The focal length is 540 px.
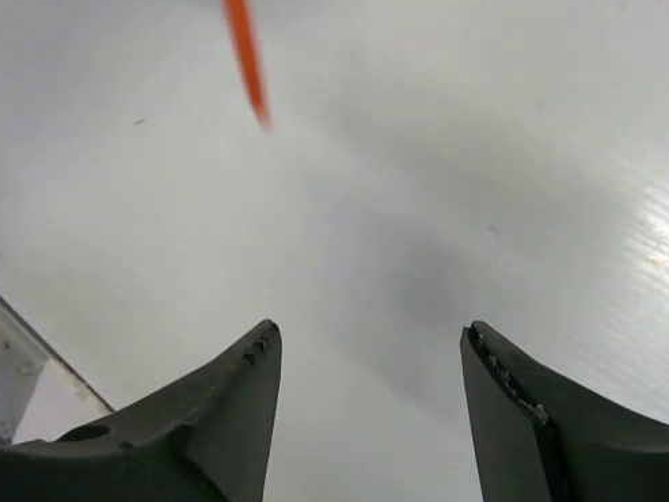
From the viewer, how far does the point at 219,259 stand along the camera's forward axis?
0.354 m

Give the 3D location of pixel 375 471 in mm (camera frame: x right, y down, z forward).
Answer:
(24, 129, 312)

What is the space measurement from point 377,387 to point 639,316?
145 millimetres

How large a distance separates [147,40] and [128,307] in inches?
7.32

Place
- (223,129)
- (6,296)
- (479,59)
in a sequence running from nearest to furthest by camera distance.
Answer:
(479,59), (223,129), (6,296)

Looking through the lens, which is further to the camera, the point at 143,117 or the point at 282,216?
the point at 143,117

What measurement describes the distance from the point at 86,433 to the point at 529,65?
10.09 inches

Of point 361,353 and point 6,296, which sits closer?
point 361,353

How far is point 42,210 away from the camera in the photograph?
1.395ft

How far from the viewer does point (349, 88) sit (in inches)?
12.09

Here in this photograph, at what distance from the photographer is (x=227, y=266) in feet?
1.154

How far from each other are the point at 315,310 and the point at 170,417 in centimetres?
24.1

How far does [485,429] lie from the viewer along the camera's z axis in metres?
0.117

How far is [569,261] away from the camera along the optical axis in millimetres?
258

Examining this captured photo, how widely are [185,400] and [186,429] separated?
1.4cm

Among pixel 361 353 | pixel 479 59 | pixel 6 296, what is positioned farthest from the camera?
pixel 6 296

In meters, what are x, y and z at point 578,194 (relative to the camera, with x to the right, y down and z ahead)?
(0.120, -0.028, 0.254)

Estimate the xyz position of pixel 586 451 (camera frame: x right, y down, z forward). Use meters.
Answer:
(0.030, 0.024, 0.061)

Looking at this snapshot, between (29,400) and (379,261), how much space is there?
317 mm

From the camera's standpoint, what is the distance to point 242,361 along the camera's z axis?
4.38 inches

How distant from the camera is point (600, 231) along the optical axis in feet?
0.823

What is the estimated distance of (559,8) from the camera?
254mm

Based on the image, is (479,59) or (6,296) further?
(6,296)
